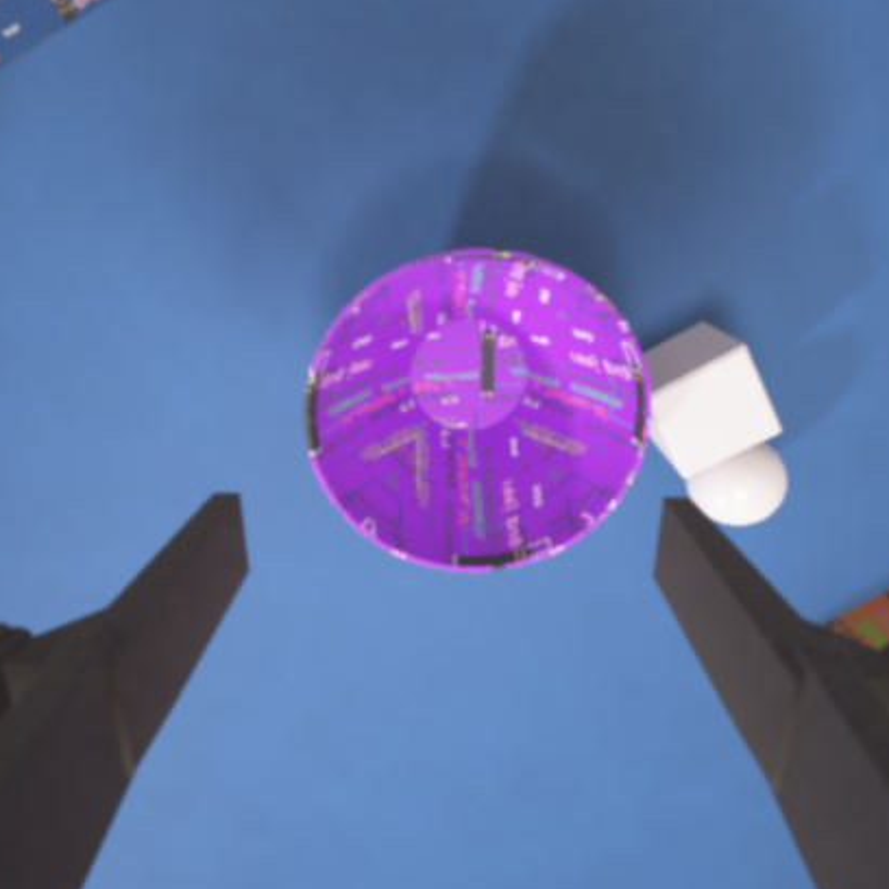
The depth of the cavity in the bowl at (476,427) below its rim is 6 centimeters.
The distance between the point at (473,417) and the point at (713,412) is 10 centimeters.
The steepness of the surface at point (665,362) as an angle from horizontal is 90°.
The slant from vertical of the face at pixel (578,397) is 32°.
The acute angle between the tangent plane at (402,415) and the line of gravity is 35°.
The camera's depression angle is 66°.
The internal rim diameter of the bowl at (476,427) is 12 centimeters.
